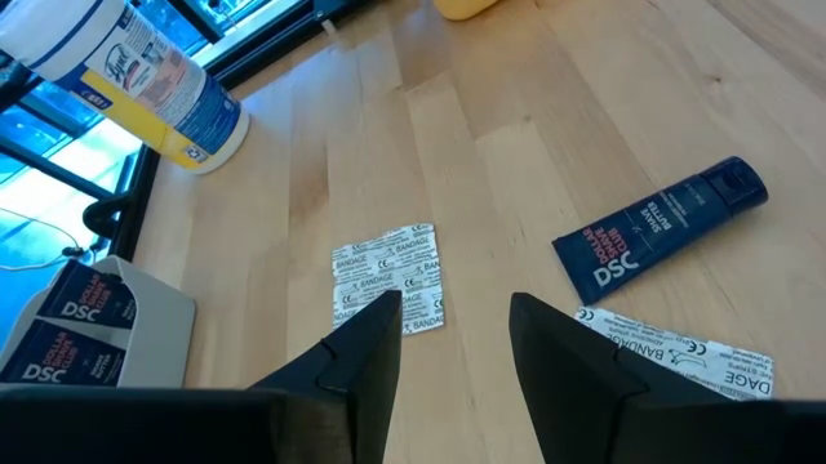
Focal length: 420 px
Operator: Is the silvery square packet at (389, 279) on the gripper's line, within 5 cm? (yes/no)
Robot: no
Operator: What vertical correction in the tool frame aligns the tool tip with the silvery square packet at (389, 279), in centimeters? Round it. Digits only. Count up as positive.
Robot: -8
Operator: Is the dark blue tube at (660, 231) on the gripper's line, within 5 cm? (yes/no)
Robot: no
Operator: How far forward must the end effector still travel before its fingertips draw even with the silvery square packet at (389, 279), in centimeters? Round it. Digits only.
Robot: 18
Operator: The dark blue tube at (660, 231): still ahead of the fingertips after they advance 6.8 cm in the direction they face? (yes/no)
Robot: yes
